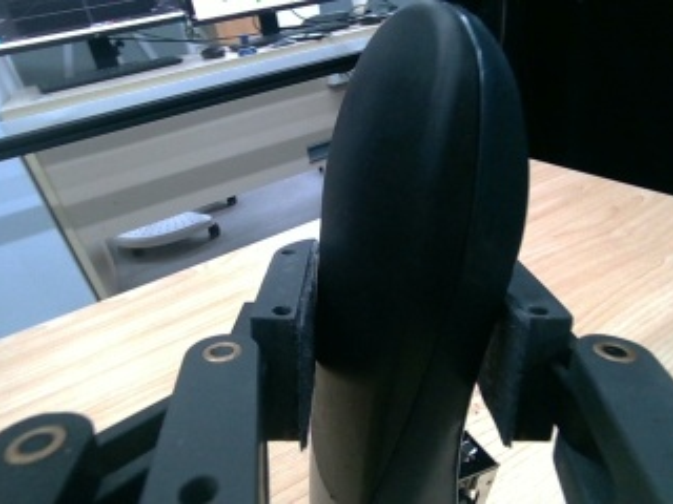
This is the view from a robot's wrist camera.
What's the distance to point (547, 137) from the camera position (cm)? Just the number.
151.4

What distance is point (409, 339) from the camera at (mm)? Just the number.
76

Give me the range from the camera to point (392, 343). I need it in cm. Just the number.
7.8

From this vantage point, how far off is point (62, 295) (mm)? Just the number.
1358

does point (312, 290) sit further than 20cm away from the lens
no

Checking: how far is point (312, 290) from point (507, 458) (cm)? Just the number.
24.6

